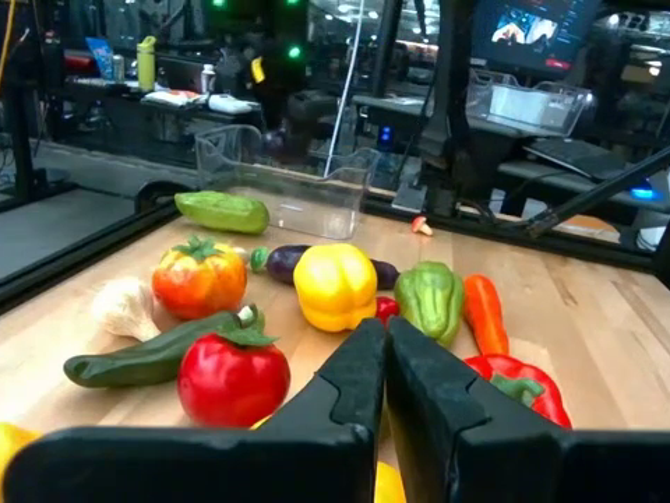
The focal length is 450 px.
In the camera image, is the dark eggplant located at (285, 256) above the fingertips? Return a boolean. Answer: True
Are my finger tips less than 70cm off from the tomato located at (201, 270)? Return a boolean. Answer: True
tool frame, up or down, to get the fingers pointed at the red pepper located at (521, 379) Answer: Down
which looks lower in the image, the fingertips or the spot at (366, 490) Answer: The spot at (366, 490)
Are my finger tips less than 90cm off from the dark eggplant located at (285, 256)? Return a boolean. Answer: True
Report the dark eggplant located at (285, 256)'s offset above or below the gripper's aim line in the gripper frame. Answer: Down 11.1cm
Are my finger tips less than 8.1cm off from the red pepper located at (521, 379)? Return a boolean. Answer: False
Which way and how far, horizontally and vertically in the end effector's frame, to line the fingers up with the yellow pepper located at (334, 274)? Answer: Left 1.9cm, then down 9.9cm
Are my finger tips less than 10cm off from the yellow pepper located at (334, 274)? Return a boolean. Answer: False
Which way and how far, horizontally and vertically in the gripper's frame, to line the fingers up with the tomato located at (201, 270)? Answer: Left 13.3cm, then down 8.9cm
